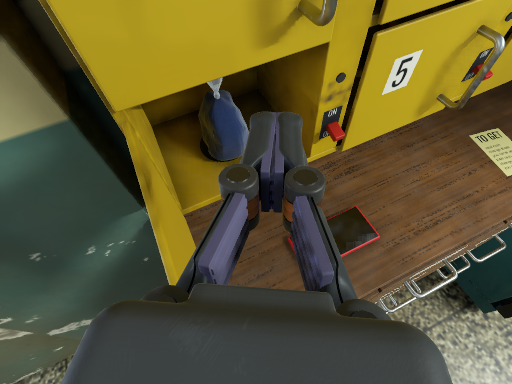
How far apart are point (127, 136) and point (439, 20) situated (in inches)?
13.54

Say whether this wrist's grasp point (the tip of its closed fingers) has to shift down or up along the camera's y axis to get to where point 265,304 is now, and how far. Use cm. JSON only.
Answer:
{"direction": "down", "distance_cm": 4.5}

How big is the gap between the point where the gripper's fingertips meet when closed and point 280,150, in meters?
0.021

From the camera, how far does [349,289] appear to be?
8.0 cm

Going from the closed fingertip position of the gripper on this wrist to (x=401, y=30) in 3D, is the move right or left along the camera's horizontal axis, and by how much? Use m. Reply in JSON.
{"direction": "right", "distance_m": 0.143}

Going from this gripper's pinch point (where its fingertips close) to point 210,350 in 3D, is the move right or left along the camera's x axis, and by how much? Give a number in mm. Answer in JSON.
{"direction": "left", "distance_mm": 17}

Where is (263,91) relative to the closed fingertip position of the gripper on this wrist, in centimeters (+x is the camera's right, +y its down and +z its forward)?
(0.4, -15.6, 35.9)

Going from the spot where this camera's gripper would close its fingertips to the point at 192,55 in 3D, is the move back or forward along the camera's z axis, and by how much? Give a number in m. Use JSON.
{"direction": "forward", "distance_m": 0.083}

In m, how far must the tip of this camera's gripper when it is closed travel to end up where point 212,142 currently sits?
0.282

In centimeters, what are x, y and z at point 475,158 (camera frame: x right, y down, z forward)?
(43.9, -6.7, 56.1)

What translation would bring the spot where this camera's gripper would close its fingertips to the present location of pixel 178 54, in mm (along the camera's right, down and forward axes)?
(-68, -83, 77)

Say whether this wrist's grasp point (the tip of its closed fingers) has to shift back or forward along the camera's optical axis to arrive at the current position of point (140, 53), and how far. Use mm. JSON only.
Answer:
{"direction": "forward", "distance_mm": 65}

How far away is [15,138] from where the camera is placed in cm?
31.4

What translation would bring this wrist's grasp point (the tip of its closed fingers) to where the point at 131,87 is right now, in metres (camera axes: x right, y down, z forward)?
(-0.105, -0.060, 0.081)

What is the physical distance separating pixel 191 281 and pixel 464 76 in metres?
0.514

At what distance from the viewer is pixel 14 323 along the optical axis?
0.616m

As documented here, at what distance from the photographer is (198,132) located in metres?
0.464

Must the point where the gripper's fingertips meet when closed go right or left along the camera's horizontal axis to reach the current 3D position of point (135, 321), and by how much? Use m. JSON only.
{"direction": "left", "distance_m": 0.032}

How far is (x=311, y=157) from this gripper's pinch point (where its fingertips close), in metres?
0.301

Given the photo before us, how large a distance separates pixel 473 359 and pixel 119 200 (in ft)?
4.765
